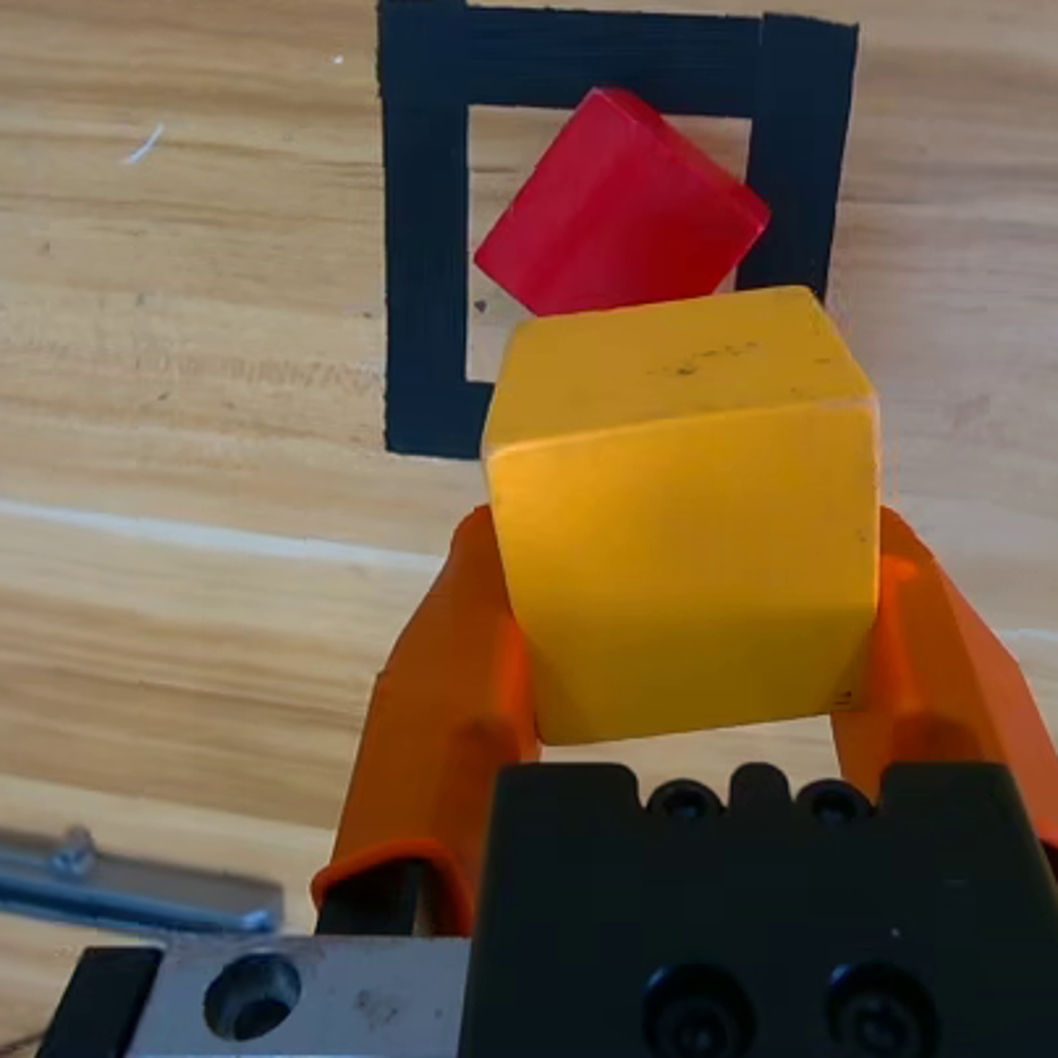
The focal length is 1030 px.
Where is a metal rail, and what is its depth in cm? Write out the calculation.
Pixel: (43, 868)
Opposite edges: (34, 914), (47, 837)
Apparent span = √((47 - 34)² + (914 - 837)²) = 78 px
True span ≈ 2.2 cm
Distance from the camera = focal length · true span / apparent span = 1030 · 2.2 / 78 = 29.1 cm
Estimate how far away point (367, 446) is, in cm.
25.6
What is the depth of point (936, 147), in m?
0.213
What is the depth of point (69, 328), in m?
0.258
